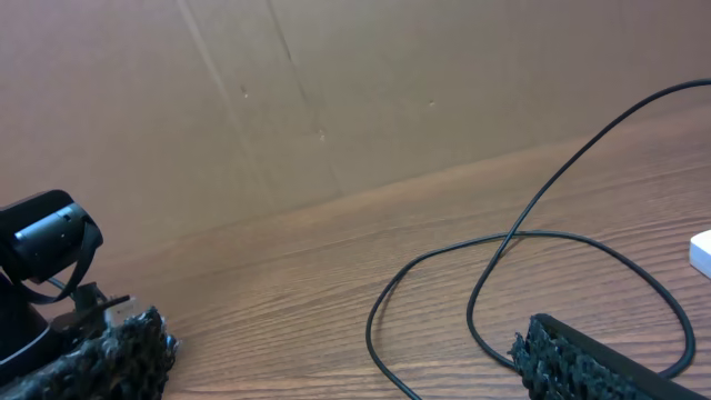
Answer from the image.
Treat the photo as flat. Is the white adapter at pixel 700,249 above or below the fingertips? above
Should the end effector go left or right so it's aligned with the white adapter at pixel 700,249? right
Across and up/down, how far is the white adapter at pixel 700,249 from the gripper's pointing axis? 26.9 cm right, 8.0 cm down
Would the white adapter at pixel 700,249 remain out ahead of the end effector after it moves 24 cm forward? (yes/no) no
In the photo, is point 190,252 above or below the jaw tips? above
